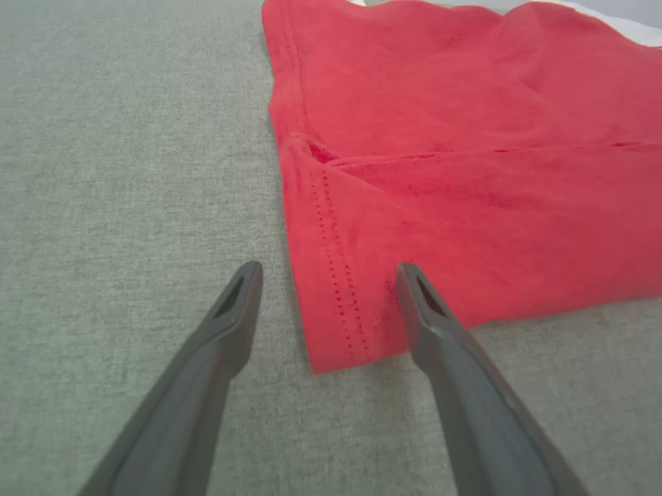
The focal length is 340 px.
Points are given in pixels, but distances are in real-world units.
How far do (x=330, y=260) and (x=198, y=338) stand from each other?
5.7 cm

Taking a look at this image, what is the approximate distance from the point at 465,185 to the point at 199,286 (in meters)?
0.118

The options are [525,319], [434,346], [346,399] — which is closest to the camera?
[434,346]

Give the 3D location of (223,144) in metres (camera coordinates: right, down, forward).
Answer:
(-0.050, -0.048, 0.153)

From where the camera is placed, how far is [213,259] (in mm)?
122

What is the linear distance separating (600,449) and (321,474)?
0.096m

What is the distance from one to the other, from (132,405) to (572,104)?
0.269 meters

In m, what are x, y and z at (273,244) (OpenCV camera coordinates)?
(-0.022, -0.002, 0.128)

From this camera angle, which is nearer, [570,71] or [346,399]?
[346,399]

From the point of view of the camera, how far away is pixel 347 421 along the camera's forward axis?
10.2cm

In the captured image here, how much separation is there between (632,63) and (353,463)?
1.020 feet

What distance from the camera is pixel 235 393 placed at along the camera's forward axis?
10.2 cm

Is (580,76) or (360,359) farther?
(580,76)

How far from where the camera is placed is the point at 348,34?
0.646 feet

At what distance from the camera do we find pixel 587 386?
117mm

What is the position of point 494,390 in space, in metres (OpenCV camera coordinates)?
(0.033, 0.029, 0.067)

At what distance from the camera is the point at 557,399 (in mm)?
114

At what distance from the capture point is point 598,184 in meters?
0.156

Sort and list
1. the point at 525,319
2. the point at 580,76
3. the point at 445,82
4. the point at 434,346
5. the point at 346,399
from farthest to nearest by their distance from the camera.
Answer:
the point at 580,76, the point at 445,82, the point at 525,319, the point at 346,399, the point at 434,346

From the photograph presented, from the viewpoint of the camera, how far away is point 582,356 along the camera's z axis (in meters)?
0.122

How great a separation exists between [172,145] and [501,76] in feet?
0.631

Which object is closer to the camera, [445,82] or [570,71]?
[445,82]

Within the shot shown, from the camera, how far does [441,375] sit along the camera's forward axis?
0.077 metres
